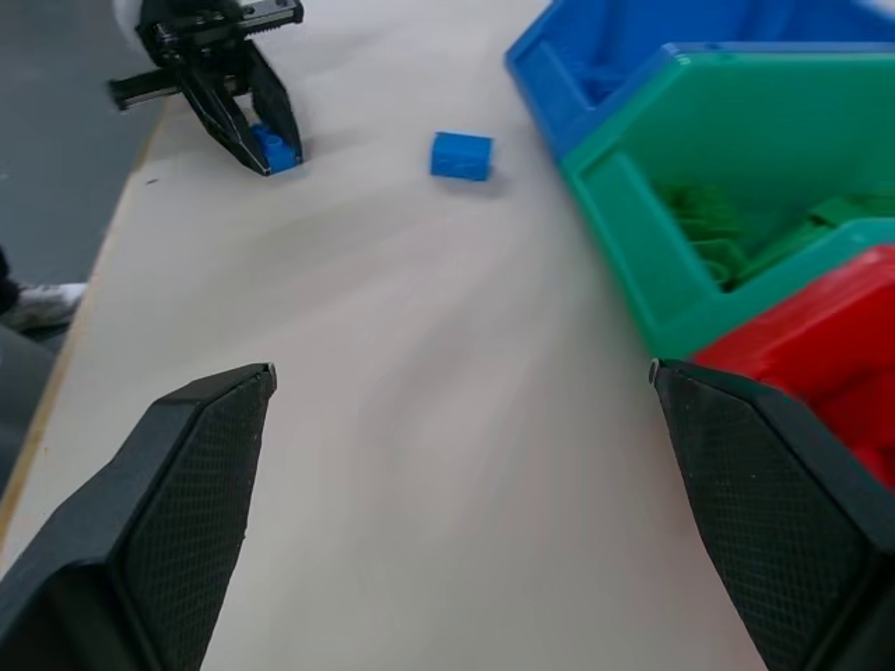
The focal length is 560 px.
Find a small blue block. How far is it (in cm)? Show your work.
Pixel: (462, 157)
Endpoints: (433, 153), (490, 160)
Span in pixels = √((490 − 433)² + (160 − 153)²) = 57 px
Actual span ≈ 3.0 cm
Depth = focal length × actual span / span in pixels = 560 × 3.0 / 57 = 29.5 cm
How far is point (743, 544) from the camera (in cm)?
7.4
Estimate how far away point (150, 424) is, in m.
0.070
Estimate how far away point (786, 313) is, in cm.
15.8
